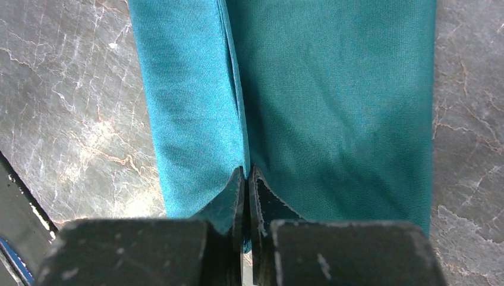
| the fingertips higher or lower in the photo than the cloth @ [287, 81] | lower |
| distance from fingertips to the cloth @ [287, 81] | 5.6 centimeters |
